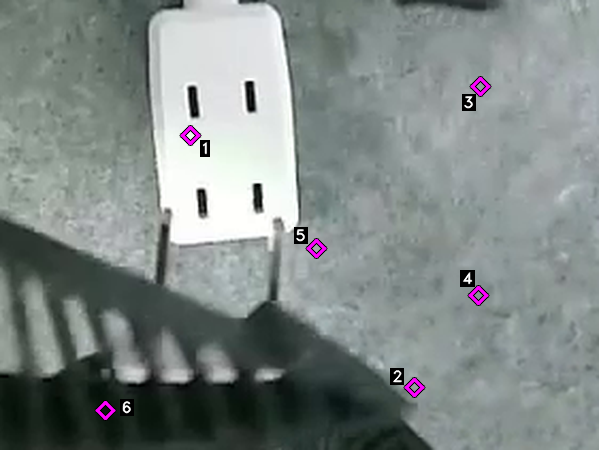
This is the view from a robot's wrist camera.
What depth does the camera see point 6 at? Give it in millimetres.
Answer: Point 6 sits about 82 millimeters away.
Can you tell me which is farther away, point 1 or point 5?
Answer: The more distant is point 5.
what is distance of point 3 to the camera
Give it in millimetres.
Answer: Approximately 217 millimeters.
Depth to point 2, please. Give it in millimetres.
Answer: Roughly 247 millimeters.
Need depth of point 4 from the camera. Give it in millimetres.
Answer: Approximately 238 millimeters.
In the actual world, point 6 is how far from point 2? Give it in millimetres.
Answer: It's about 173 millimeters.
